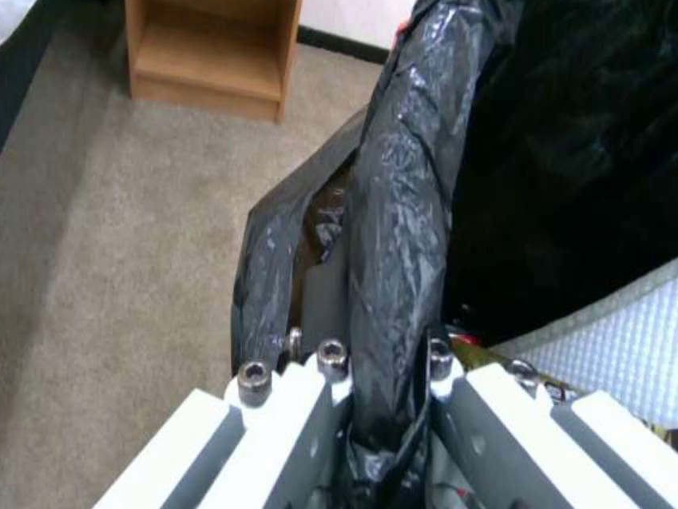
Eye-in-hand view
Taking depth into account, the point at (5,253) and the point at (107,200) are 18.6 centimetres apart.
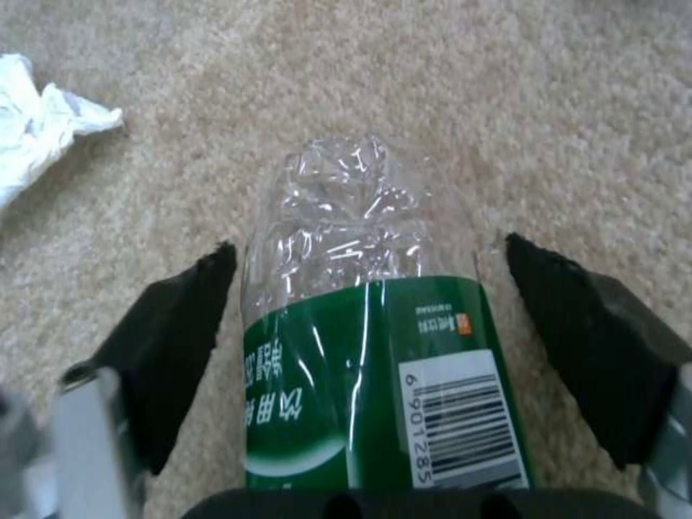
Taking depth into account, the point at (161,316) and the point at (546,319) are 10.7 centimetres apart.
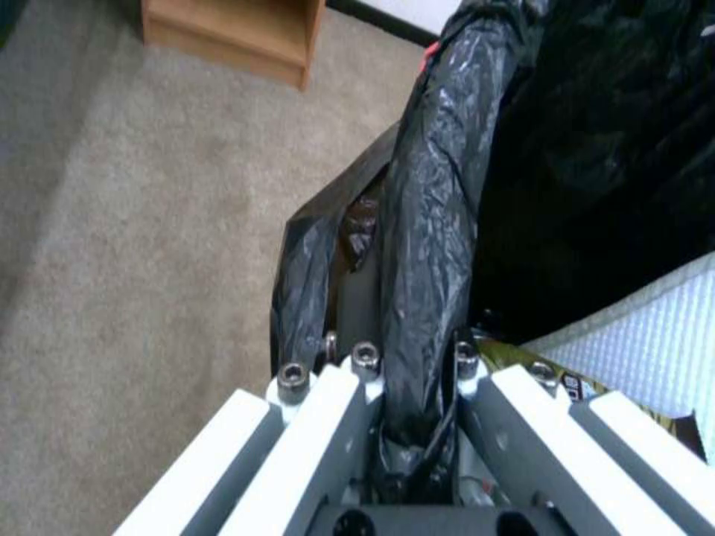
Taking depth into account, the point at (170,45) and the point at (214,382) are 63.8 centimetres apart.
